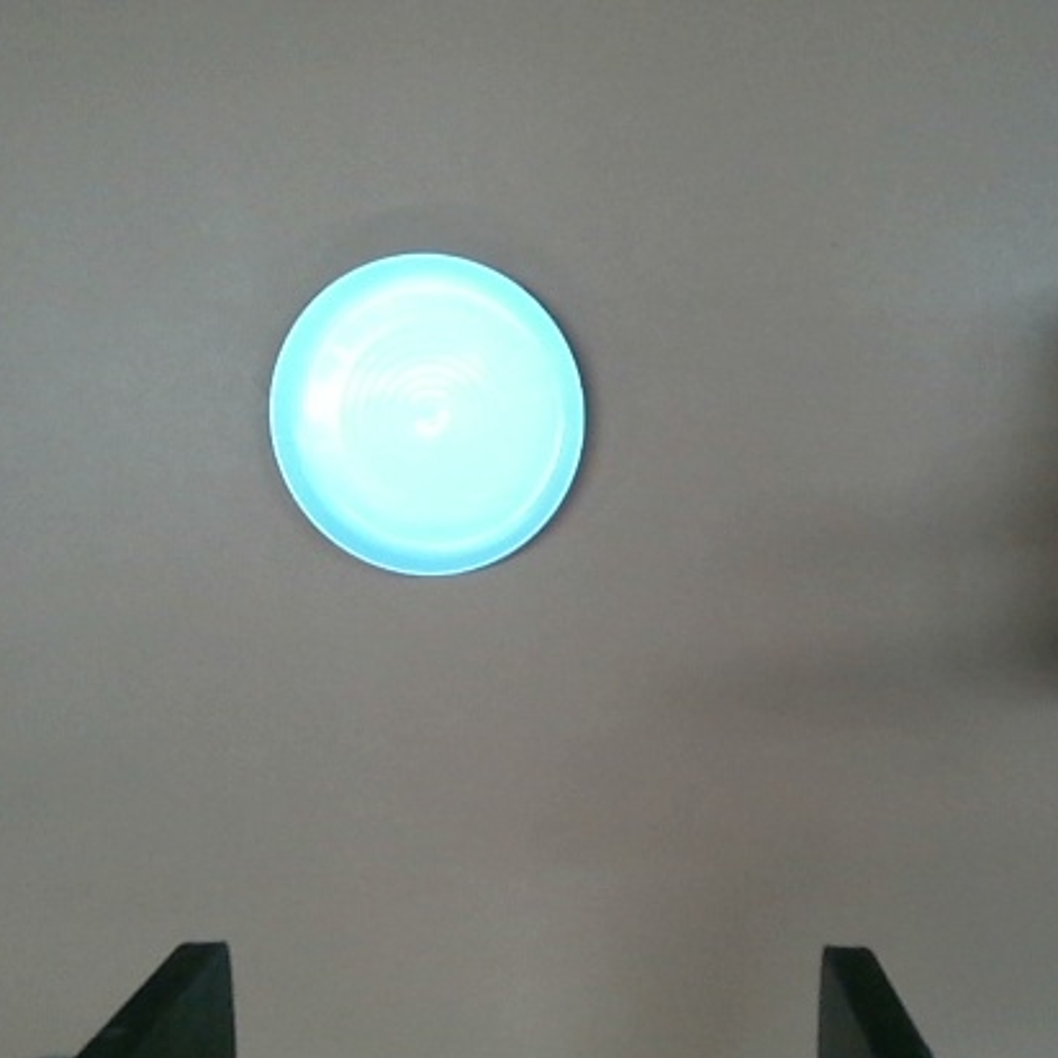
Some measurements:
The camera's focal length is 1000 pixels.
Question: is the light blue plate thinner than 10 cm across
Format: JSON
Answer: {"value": false}

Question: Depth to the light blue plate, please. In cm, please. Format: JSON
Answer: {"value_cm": 59.2}

